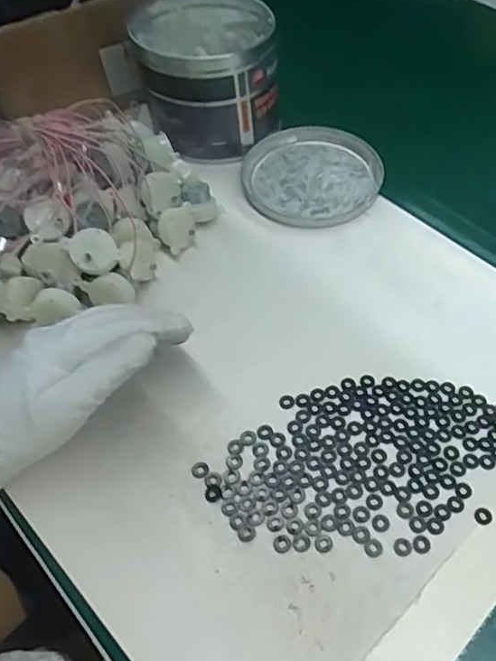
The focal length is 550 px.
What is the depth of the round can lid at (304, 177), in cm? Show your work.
Endpoints: (240, 177), (383, 177)
True size ~ 13.9 cm
Size in the image = 383 - 240 = 143 px
Distance = focal length * true size / size in the image = 550 * 13.9 / 143 = 53.5 cm
